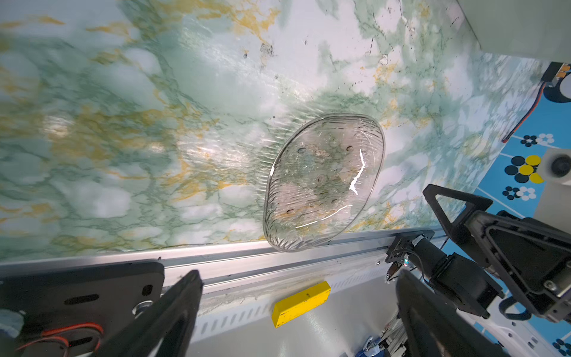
Work out how far point 396,86 is from point 445,14. Use inches. A rough figure will do. Number only. Answer: 3
Using depth, how far is point 406,113 from point 248,308 in inches? A rough figure will do. Number only. Answer: 12
Depth estimate for point 203,167, please. Use inches. A rough figure will do. Number only. Answer: 6
What depth does the camera see point 445,14 at in inches? A rough figure will do. Number only. Answer: 8
Compare point 93,47 with point 68,234: which one is closer to the camera? Answer: point 93,47
Distance of point 248,308 from the lens in inches? A rough figure will do. Number only. Answer: 10
What's the depth of point 396,86 in this frame in inches? A rough figure will do. Number only. Answer: 9
What depth does the camera see point 406,113 at in inches? A rough figure will do. Number only. Answer: 10
